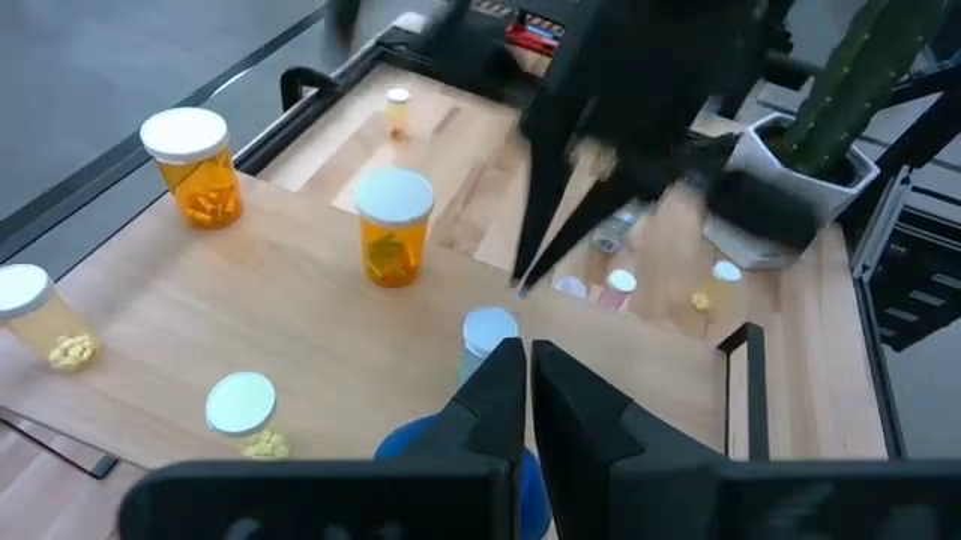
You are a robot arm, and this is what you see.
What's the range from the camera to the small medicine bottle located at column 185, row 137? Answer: That's 28 cm.
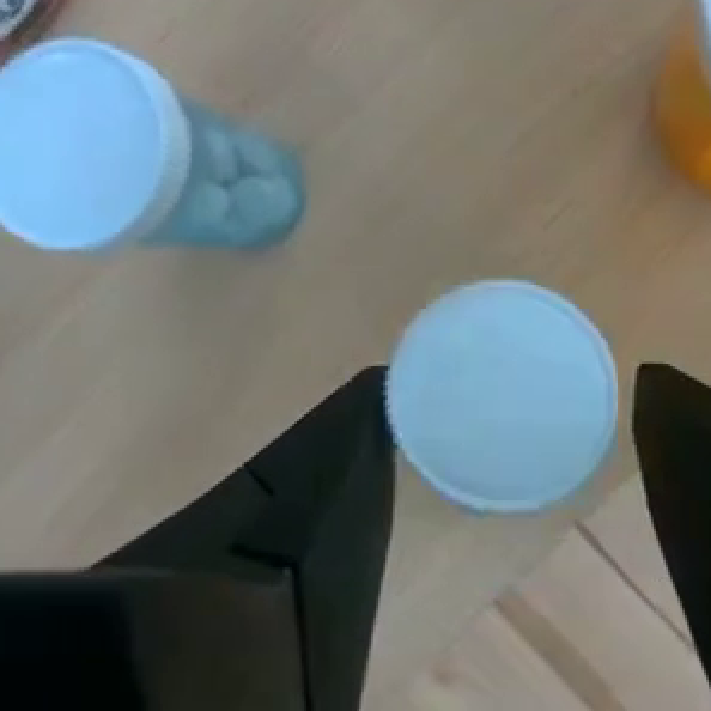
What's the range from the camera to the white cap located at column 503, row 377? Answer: That's 9 cm.
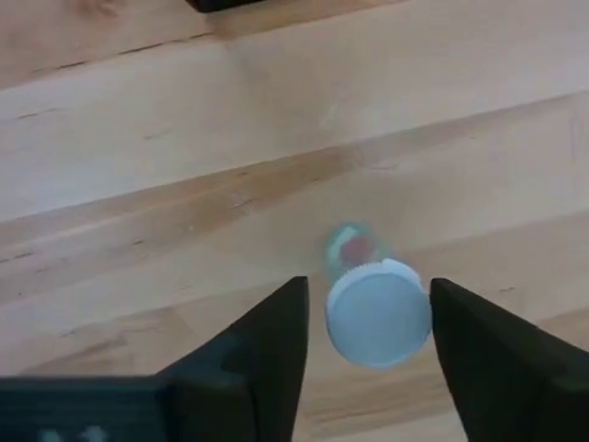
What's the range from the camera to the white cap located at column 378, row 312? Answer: That's 10 cm.
